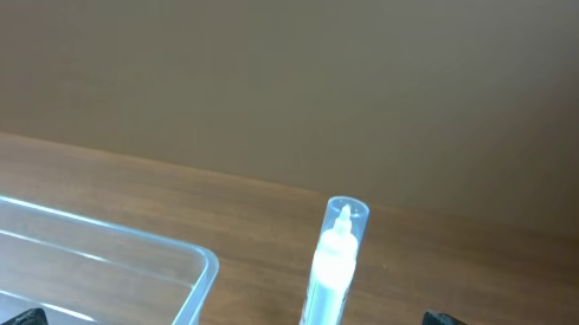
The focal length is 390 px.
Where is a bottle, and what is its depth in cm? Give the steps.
Location: (345, 223)
Edges: (310, 278), (348, 287)
Apparent size = sqrt((348 - 310)^2 + (287 - 278)^2) = 39 px
True size: about 2.7 cm
Depth = focal length * true size / apparent size = 390 * 2.7 / 39 = 27.0 cm
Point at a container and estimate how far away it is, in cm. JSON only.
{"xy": [0, 255], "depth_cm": 39.0}
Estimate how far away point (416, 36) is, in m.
0.49
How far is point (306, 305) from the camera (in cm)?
29.1
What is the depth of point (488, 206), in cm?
56.4
